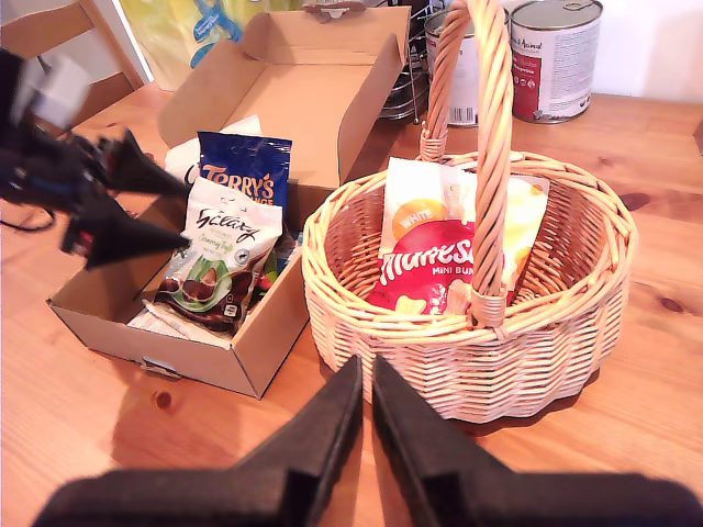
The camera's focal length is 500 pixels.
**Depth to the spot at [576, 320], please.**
27.3 cm

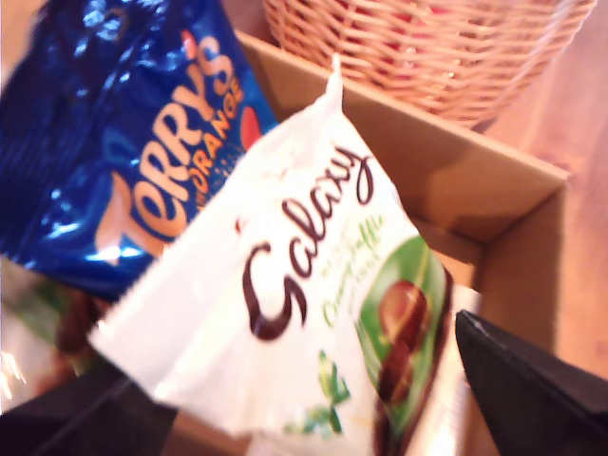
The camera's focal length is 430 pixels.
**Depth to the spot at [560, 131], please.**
29.9 cm

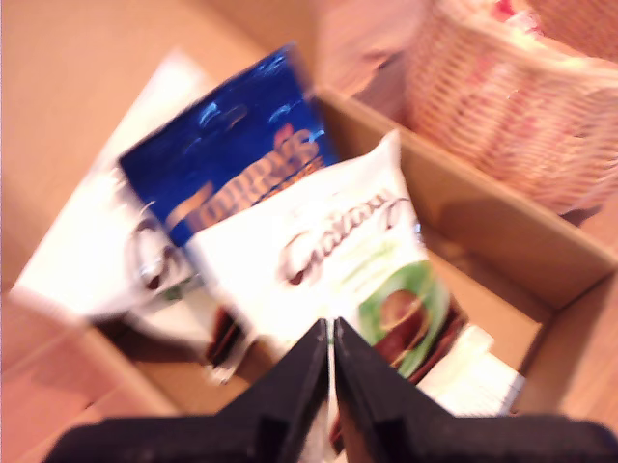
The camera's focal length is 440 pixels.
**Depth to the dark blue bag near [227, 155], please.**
20.8 cm

